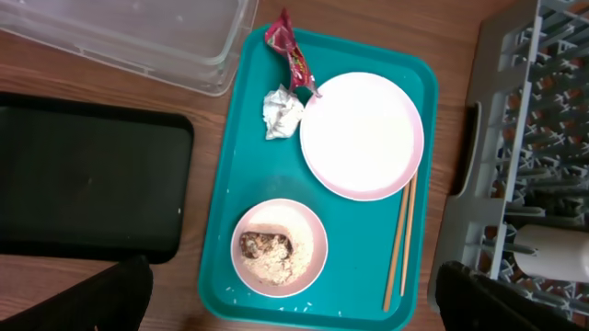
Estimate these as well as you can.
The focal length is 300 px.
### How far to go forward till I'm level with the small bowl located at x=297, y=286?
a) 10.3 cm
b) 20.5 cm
b) 20.5 cm

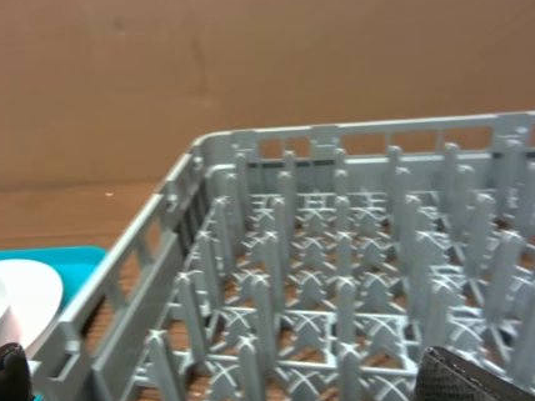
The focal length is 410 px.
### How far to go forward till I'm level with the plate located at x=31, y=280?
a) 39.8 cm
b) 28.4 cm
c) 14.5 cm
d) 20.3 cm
b) 28.4 cm

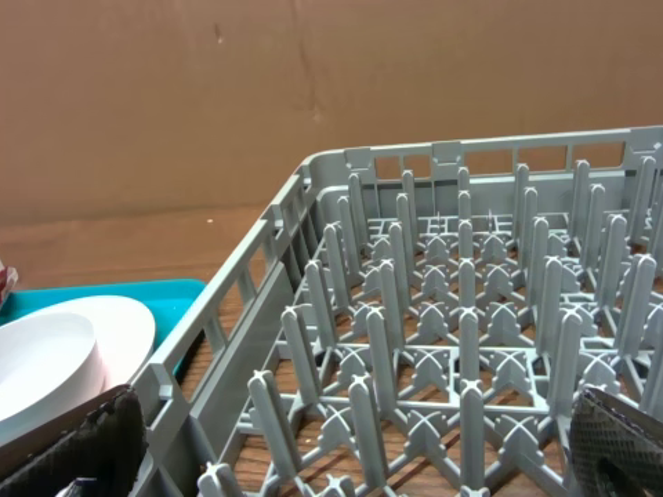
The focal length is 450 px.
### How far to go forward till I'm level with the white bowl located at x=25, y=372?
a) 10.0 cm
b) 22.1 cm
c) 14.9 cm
b) 22.1 cm

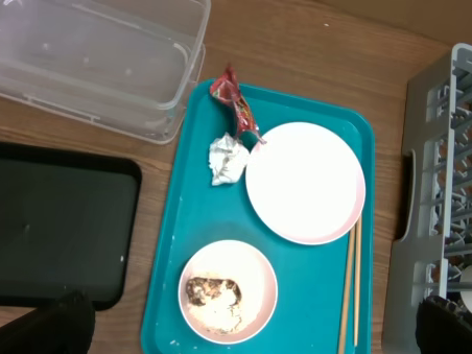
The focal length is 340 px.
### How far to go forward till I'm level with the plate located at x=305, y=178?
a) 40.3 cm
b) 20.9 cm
a) 40.3 cm

